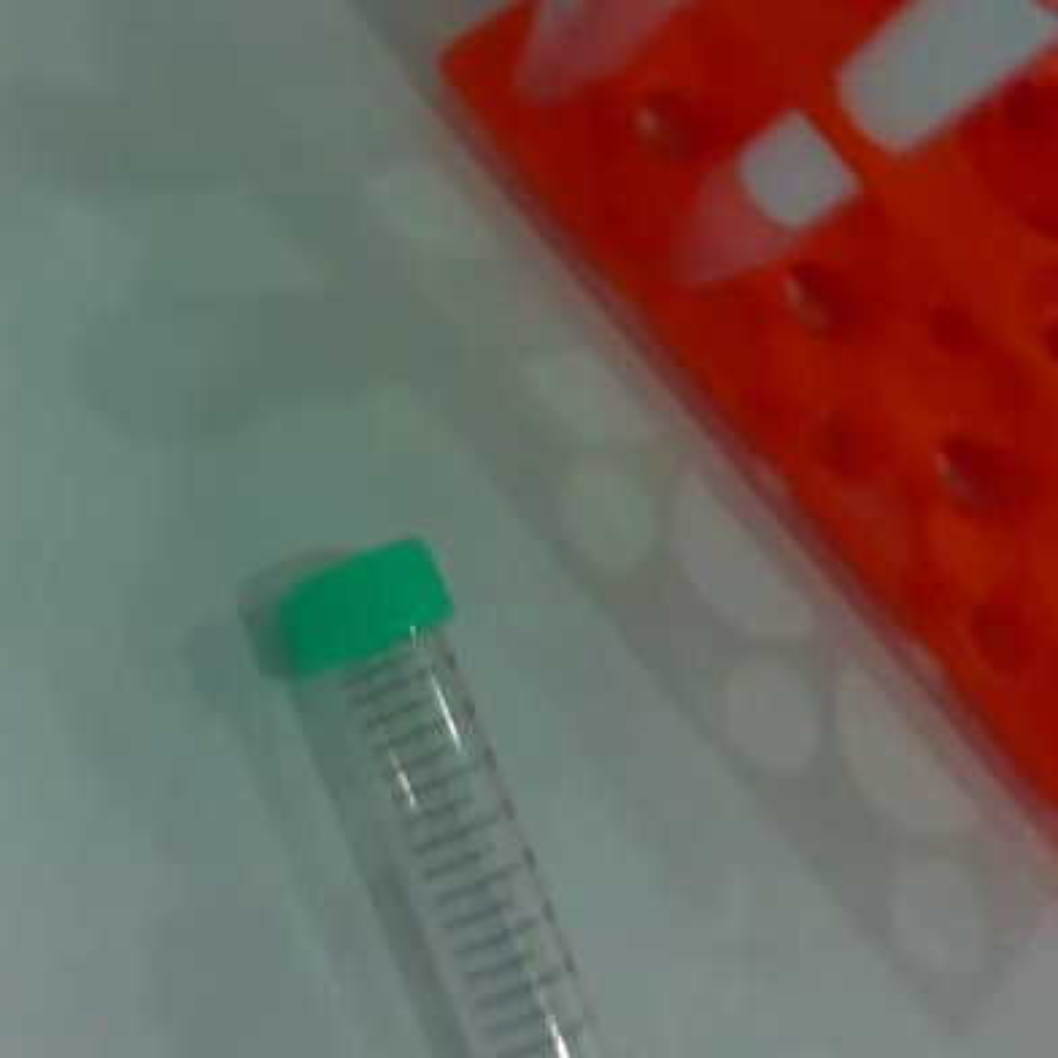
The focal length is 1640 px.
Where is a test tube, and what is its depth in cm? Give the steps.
Position in the image: (363, 627)
Edge pixels: (379, 839), (509, 795)
Span in pixels = sqrt((509 - 379)**2 + (839 - 795)**2) = 137 px
Real span ~ 1.7 cm
Depth = focal length * real span / span in pixels = 1640 * 1.7 / 137 = 20.4 cm
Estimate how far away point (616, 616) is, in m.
0.232
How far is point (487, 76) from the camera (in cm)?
24.7
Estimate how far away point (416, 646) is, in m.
0.201
